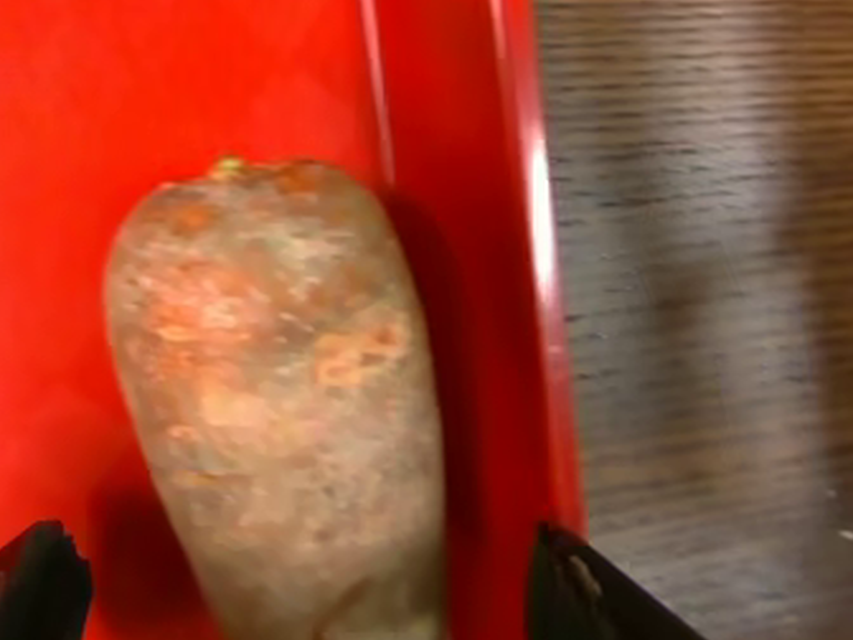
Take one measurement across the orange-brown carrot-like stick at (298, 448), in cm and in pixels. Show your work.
True span ≈ 2.9 cm
Opposite edges: (150, 476), (440, 422)
Apparent span = √((440 − 150)² + (476 − 422)²) = 295 px
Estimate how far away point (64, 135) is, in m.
0.098
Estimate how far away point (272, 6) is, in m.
0.104
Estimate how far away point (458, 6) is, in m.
0.100
